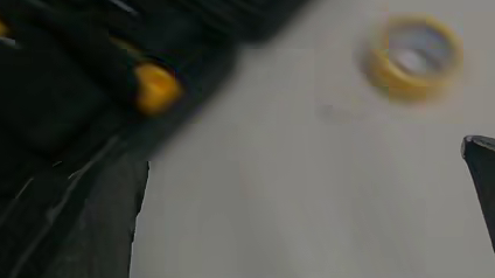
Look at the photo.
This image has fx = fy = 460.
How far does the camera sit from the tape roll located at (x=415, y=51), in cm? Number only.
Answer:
24.8
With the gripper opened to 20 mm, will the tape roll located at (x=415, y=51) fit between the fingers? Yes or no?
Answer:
no
